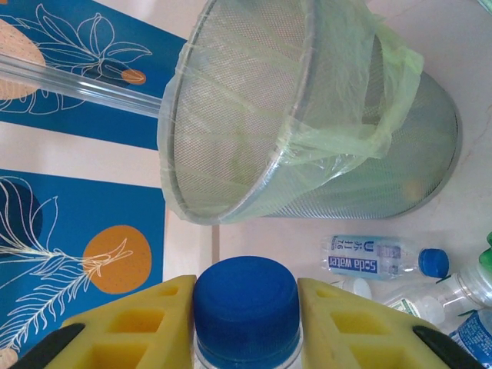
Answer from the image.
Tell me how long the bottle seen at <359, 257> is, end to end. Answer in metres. 0.156 metres
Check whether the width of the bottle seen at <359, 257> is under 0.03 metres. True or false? false
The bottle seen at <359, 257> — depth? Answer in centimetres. 39.2 centimetres
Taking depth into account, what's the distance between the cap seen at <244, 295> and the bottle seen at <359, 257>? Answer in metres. 0.352 metres
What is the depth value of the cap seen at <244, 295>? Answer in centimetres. 8.0 centimetres
